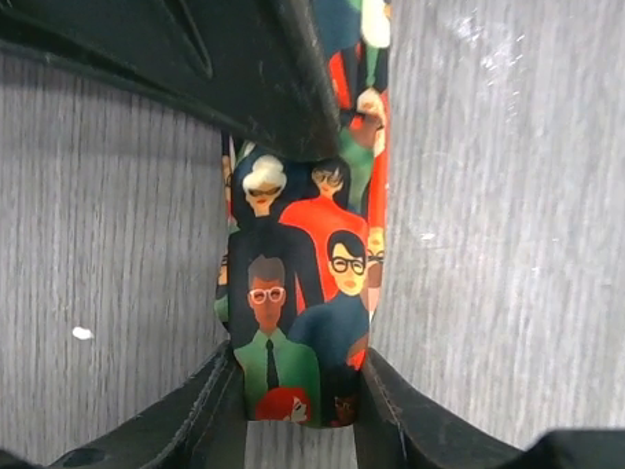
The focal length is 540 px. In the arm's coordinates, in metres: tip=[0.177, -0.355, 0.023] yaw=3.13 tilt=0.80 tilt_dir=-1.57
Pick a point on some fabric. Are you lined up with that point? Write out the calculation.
Fabric: at (302, 262)
Where the gripper would land if lowered straight down: (299, 357)
Error right in the picture ≈ 0.001 m
Error up in the picture ≈ 0.027 m
Picture right, in the arm's axes = (cos(yaw), sin(yaw)) = (cos(3.13), sin(3.13)) = (-1.000, 0.012)
Picture up, in the arm's axes = (-sin(yaw), cos(yaw)) = (-0.012, -1.000)
Move = error right × picture right + error up × picture up = 0.001 × (-1.000, 0.012) + 0.027 × (-0.012, -1.000) = (-0.001, -0.027) m
Goal = tip + move = (0.177, -0.355) + (-0.001, -0.027) = (0.176, -0.382) m
Distance to move = √((-0.001)² + (-0.027)²) = 0.027 m
Lined up (within 0.02 m)? 0.027 ≥ 0.02, so no
